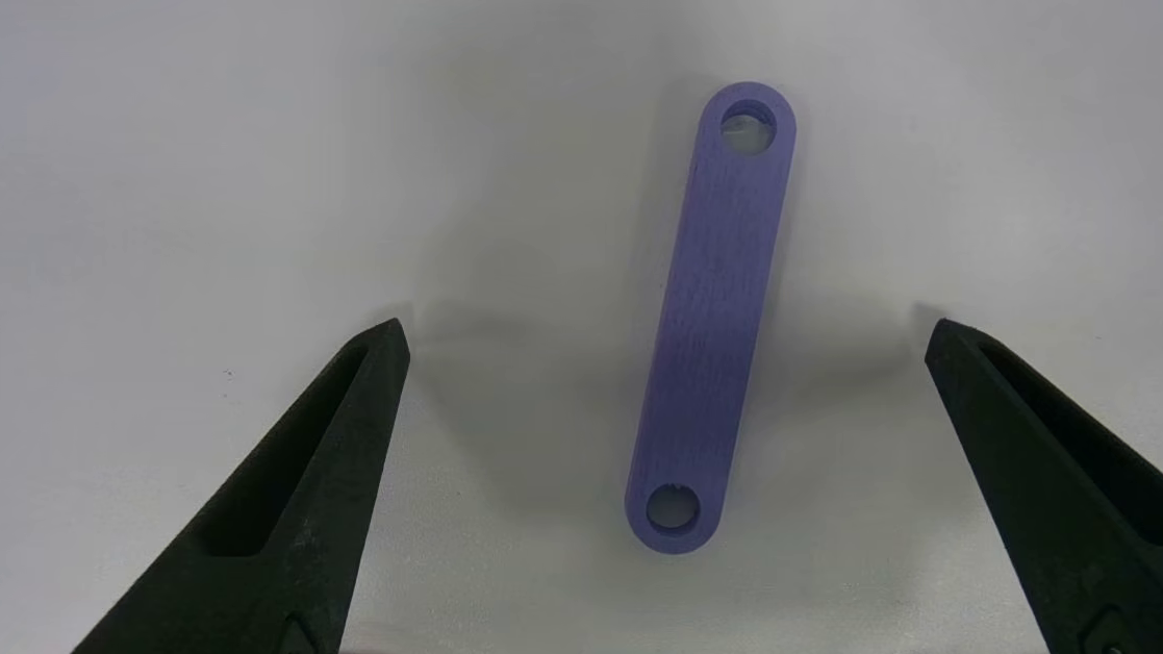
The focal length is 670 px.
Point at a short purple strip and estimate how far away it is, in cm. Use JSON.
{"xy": [710, 312], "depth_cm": 12.3}
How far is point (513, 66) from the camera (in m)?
0.13
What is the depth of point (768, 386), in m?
0.13
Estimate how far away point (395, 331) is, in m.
0.12
